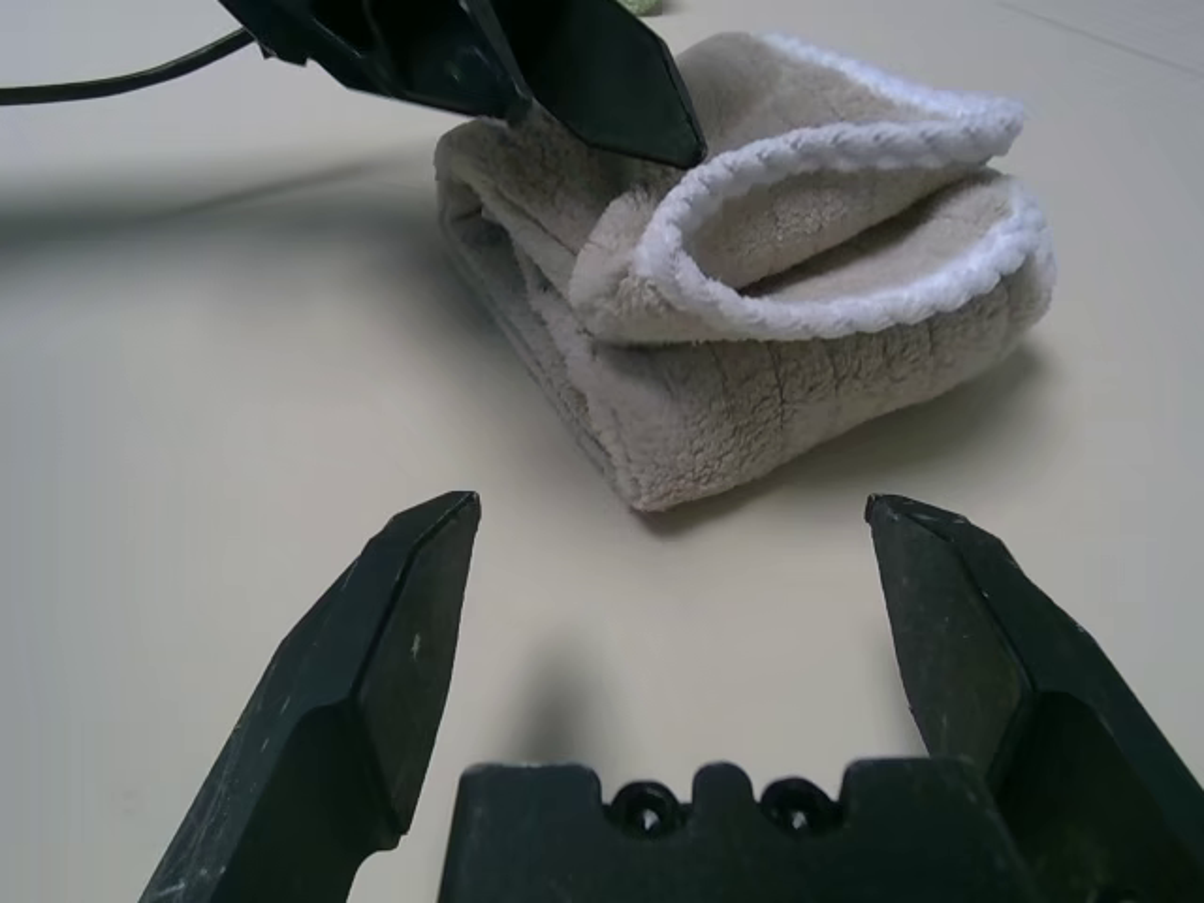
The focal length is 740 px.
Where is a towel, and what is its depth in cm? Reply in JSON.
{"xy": [791, 360], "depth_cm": 16.1}
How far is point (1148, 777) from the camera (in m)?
0.065
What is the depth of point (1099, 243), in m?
0.248
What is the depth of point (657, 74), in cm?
16.7
